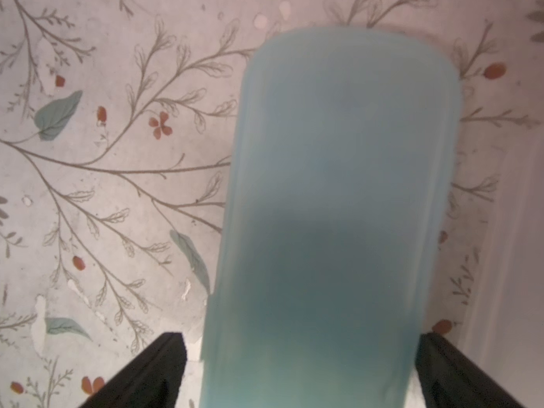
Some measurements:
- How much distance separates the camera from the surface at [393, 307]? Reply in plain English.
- Along the camera's viewing axis, the surface at [393, 307] is 10.5 cm out.
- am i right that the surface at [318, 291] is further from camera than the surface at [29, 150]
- no
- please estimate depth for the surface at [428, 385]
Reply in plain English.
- The depth of the surface at [428, 385] is 8.9 cm.
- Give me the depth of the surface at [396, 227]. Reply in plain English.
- From where the picture was taken, the surface at [396, 227] is about 10.3 cm away.
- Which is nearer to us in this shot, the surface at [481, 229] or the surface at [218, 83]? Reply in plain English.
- Comparing the surface at [481, 229] and the surface at [218, 83], the smaller distance from the camera belongs to the surface at [481, 229].
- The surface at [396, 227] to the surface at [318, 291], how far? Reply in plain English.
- The 3D distance between the surface at [396, 227] and the surface at [318, 291] comes to 4.1 cm.
